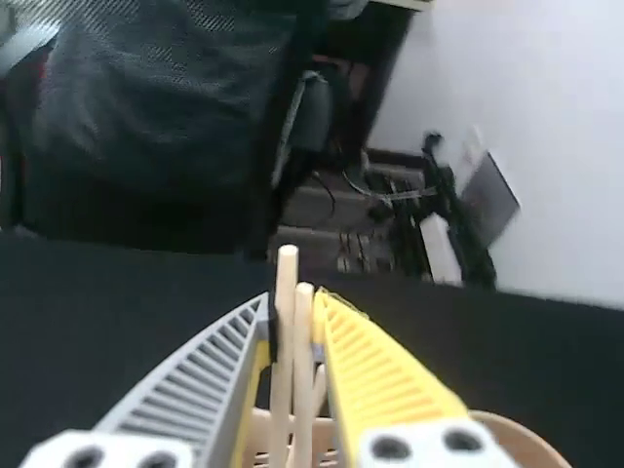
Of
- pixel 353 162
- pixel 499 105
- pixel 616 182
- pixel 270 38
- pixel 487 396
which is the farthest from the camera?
pixel 353 162

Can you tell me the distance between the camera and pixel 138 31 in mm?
505

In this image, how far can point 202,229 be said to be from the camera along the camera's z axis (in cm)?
69.8

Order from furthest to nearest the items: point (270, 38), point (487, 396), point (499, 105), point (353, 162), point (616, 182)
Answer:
point (353, 162), point (499, 105), point (616, 182), point (270, 38), point (487, 396)

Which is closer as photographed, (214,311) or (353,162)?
(214,311)

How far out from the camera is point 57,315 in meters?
0.363

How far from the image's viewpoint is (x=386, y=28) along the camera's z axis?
1380 millimetres

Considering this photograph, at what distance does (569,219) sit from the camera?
0.940 m

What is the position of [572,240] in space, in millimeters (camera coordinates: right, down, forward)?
(565, 24, 929)

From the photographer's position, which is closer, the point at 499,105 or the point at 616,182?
the point at 616,182

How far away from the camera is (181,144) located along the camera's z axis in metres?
0.588

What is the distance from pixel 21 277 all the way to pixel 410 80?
4.761 feet

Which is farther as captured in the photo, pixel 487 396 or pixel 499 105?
pixel 499 105

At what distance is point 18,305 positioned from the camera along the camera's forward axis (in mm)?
363

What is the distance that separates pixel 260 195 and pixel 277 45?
0.734 feet

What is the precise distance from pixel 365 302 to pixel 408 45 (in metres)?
1.330

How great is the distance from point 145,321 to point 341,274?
19.2 cm

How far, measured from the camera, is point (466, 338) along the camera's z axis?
425 millimetres

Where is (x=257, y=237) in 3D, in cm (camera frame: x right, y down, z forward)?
(-7.1, 1.4, 72.4)

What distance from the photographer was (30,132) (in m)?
0.596

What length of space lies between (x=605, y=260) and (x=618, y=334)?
1.470 feet

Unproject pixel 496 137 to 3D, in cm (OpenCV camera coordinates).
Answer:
(52.8, -24.5, 120.5)

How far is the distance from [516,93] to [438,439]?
1.245m
